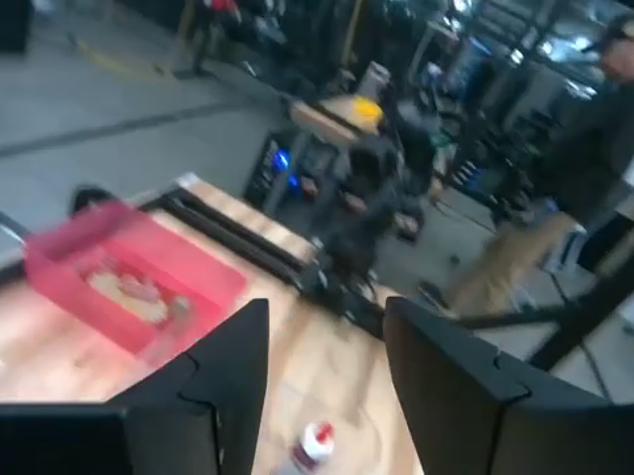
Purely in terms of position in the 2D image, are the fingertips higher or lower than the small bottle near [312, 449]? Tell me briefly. The fingertips are higher in the 2D image.
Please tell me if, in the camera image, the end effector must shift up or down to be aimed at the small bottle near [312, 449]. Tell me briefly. That's a move down.
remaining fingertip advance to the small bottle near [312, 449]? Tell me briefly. Approx. 23.2 centimetres.
